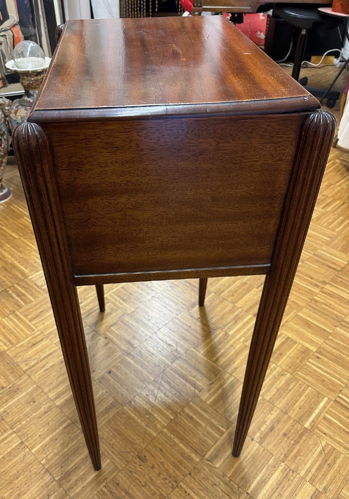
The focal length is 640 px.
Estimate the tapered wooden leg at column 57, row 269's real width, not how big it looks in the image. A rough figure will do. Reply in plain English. The estimated width of the tapered wooden leg at column 57, row 269 is 45 mm.
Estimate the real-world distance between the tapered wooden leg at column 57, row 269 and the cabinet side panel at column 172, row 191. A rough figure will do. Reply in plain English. The direct distance between the tapered wooden leg at column 57, row 269 and the cabinet side panel at column 172, row 191 works out to 228 mm.
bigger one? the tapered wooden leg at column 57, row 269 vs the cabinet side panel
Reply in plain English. In reality, between the tapered wooden leg at column 57, row 269 and the cabinet side panel, the bigger object is the tapered wooden leg.
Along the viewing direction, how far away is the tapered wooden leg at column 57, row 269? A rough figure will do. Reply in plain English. The camera sees the tapered wooden leg at column 57, row 269 at a depth of 1050 mm.
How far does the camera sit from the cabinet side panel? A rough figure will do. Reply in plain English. The camera is separated from the cabinet side panel by 1013 mm.
